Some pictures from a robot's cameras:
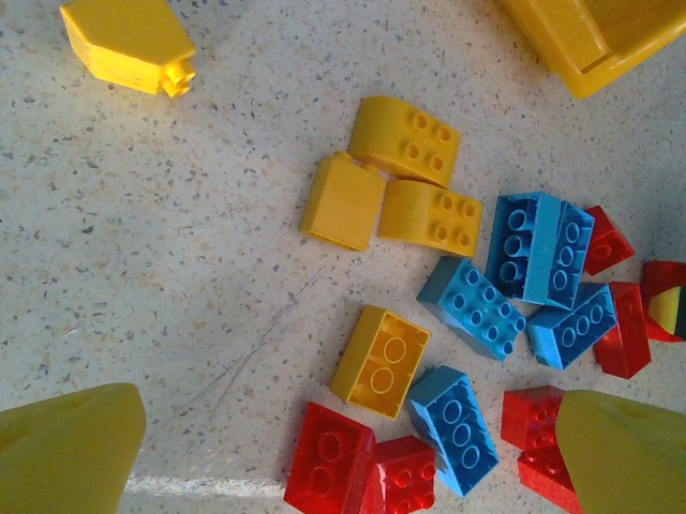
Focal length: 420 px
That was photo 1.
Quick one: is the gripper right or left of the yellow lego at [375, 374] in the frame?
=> left
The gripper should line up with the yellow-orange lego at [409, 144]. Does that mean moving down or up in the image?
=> up
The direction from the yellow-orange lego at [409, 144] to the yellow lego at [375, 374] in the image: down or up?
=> down
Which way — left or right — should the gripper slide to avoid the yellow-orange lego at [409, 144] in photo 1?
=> left
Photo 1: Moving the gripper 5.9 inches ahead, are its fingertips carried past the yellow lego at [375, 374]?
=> yes
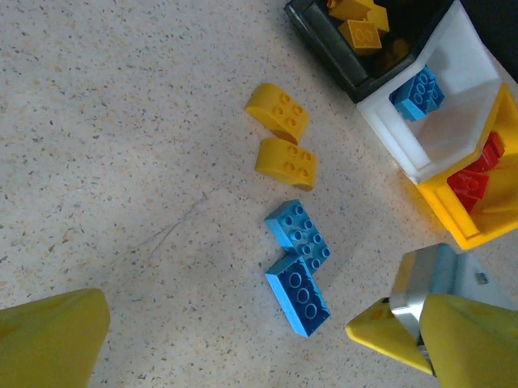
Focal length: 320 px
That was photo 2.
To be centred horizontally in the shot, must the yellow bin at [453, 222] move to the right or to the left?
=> left
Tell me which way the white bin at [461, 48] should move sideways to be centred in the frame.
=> left
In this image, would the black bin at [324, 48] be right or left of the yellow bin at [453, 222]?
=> left
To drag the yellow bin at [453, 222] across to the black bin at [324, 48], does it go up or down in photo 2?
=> up
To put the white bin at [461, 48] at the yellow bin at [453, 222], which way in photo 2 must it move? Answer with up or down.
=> down
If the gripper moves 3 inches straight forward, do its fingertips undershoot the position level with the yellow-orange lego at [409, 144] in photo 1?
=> yes
